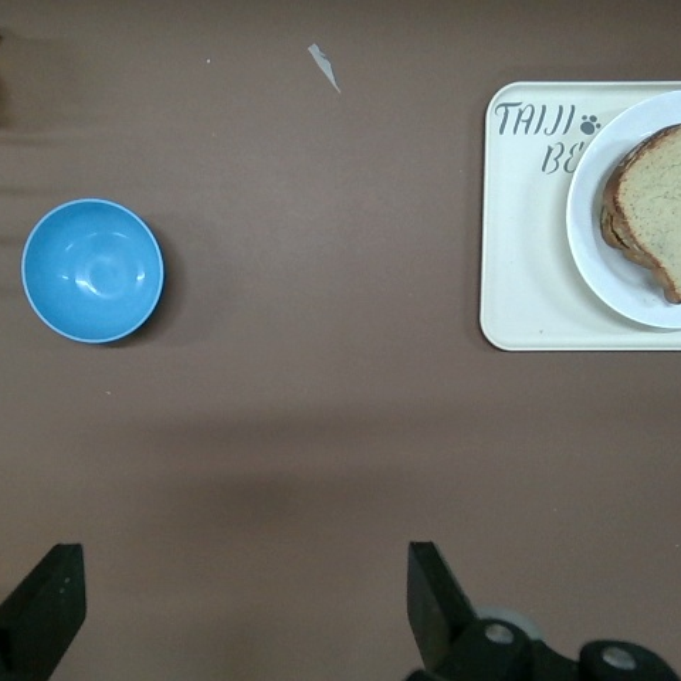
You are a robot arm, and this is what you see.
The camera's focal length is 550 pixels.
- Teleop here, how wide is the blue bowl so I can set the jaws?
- 13.4 centimetres
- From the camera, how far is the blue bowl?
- 55.6 centimetres
